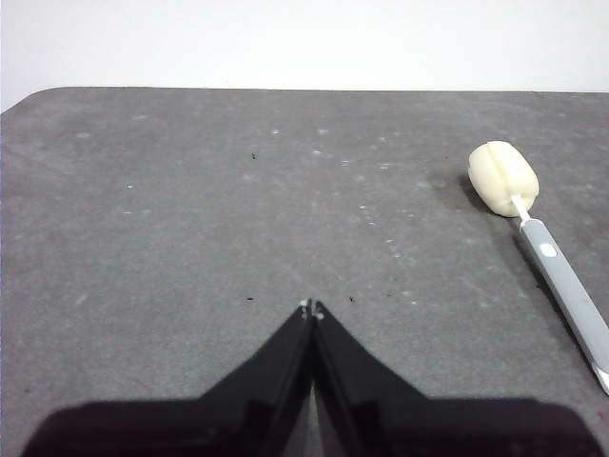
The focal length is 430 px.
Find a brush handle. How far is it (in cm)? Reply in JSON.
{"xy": [586, 323], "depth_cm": 28.2}
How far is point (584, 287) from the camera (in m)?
0.34
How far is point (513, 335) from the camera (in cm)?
28.8
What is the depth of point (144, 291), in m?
0.31
